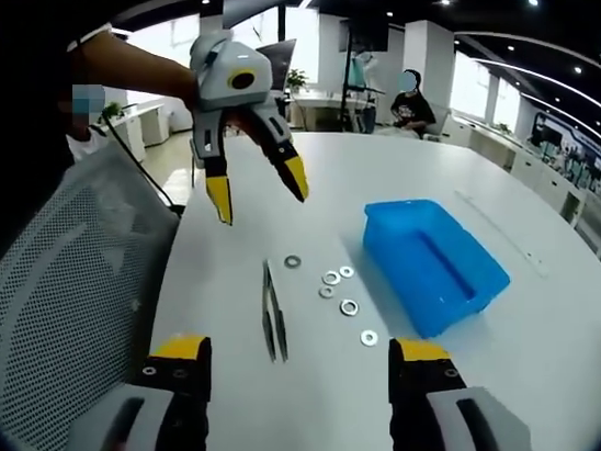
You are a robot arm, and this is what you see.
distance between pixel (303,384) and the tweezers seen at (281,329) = 5.5 cm
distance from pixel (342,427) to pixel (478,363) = 14.9 cm
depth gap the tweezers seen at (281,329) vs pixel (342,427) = 7.2 cm
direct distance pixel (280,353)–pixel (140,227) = 23.6 cm
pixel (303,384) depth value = 15.1 cm
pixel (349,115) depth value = 219.2 cm
